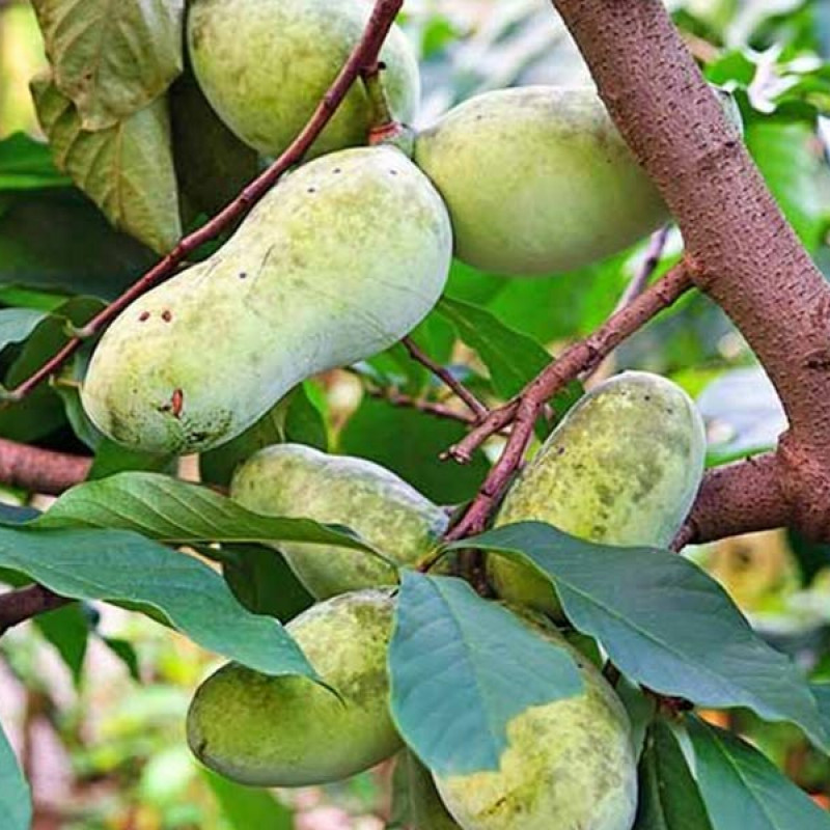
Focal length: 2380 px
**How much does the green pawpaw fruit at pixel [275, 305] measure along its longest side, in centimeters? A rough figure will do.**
12 centimeters

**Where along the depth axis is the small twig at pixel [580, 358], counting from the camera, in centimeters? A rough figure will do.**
72 centimeters

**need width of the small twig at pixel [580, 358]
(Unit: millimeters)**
9 millimeters

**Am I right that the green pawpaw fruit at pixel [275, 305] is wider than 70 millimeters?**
no

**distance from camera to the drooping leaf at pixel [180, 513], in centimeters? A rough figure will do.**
69 centimeters

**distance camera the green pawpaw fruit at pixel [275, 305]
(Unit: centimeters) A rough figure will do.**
69 centimeters

